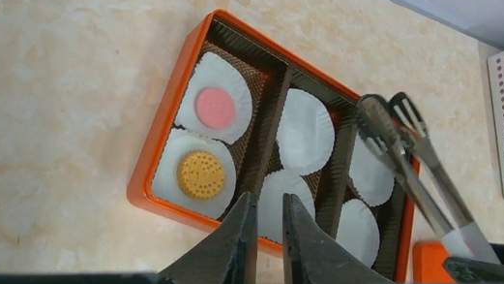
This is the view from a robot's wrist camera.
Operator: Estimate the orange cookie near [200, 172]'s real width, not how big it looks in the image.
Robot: approximately 1.9 inches
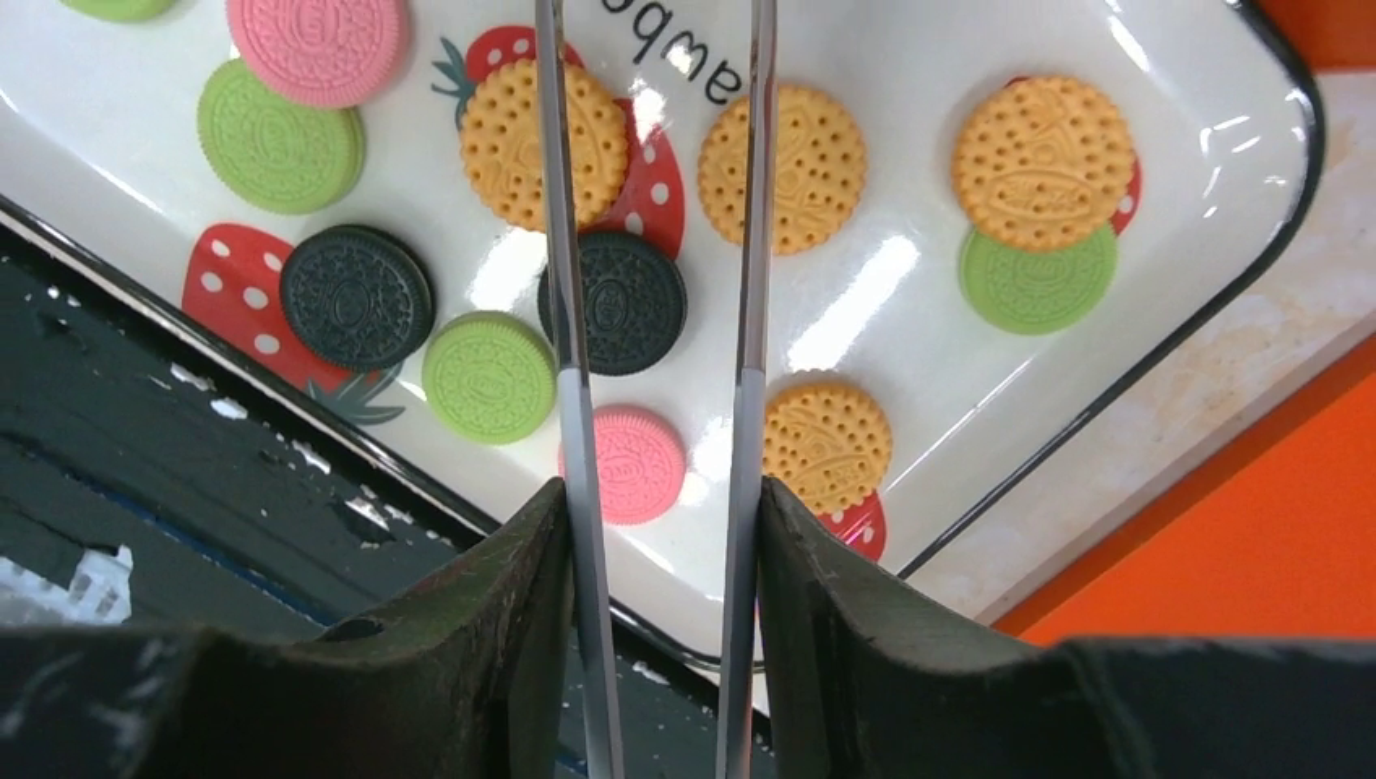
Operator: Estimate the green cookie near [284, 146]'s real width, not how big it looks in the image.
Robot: approximately 1.3 inches
